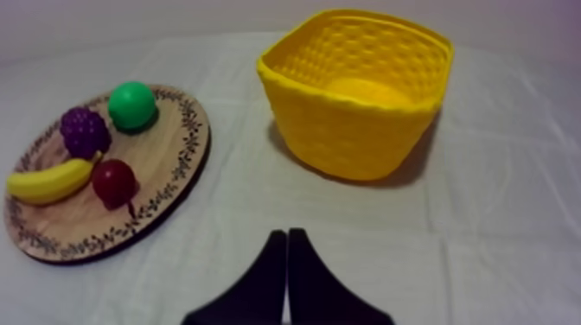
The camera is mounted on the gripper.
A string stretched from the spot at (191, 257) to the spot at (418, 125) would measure 22.8cm.
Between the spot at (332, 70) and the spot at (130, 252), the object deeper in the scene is the spot at (332, 70).
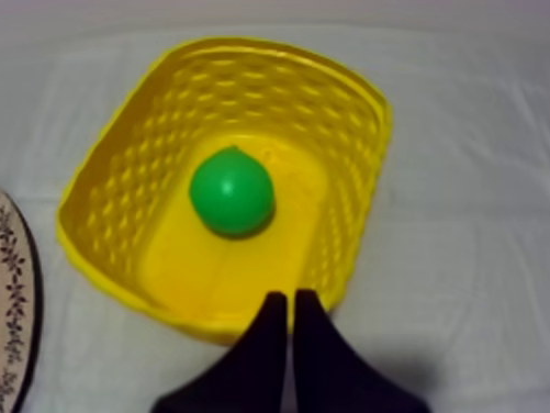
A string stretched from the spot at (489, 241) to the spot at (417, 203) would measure 7.2cm.
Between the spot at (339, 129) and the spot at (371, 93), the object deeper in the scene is the spot at (339, 129).
